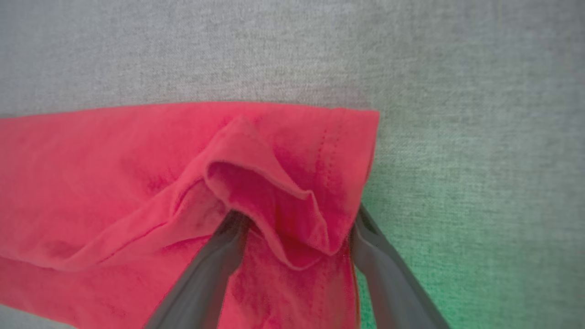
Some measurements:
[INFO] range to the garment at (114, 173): 10.8cm
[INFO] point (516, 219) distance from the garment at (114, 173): 16.8cm
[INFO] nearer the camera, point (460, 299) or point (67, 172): point (460, 299)
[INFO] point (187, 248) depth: 10.2cm
